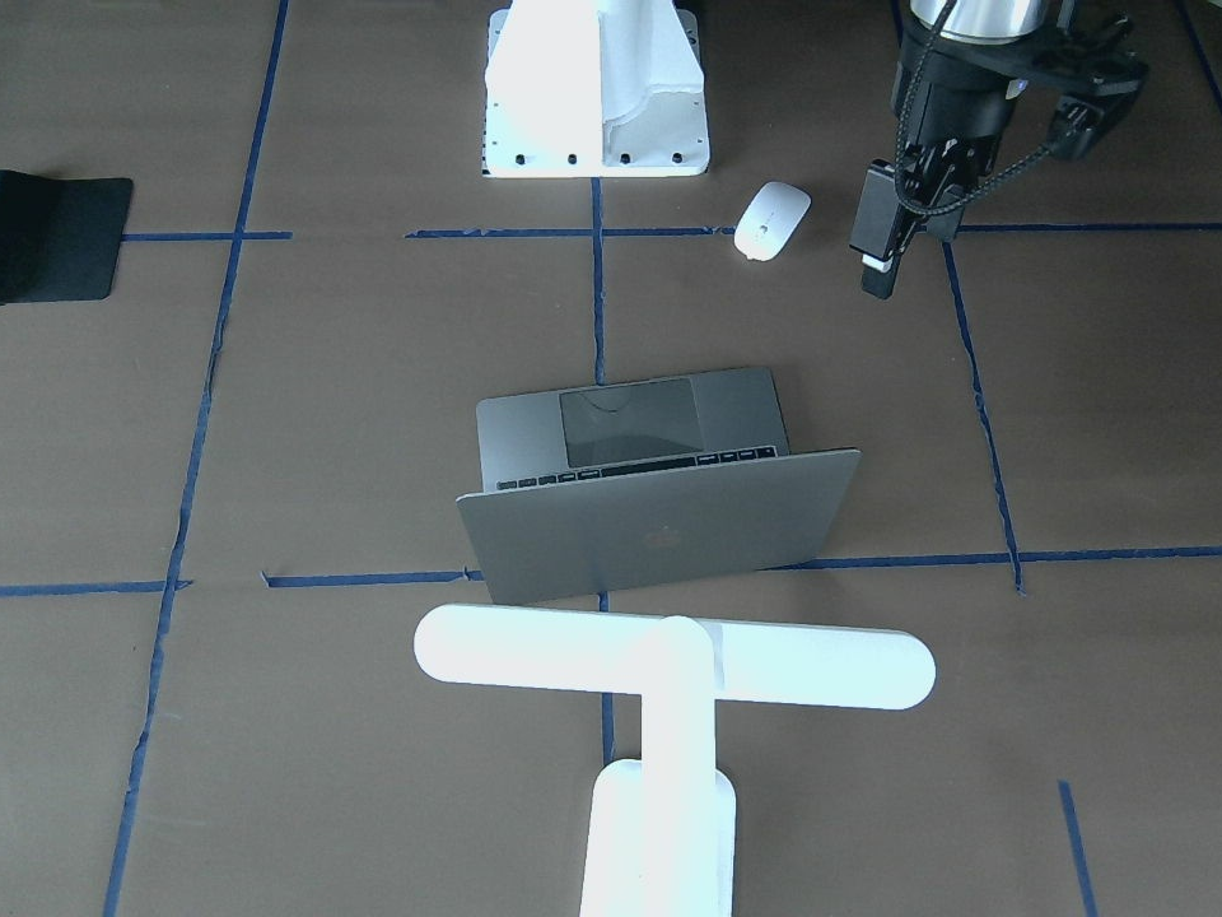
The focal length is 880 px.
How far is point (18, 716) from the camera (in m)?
0.760
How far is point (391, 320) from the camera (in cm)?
93.8
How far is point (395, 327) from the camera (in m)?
0.932
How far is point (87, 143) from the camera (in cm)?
101.6
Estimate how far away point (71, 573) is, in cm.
81.2
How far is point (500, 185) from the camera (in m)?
1.018
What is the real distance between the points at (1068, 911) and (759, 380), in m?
0.549
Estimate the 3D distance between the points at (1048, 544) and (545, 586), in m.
0.492
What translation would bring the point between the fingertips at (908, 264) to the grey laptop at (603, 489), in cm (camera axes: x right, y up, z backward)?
-22.0, -16.2, -2.1
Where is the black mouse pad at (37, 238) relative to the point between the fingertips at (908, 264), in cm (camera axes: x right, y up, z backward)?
-85.9, 10.3, -32.8
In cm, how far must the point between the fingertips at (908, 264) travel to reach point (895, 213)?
10.7
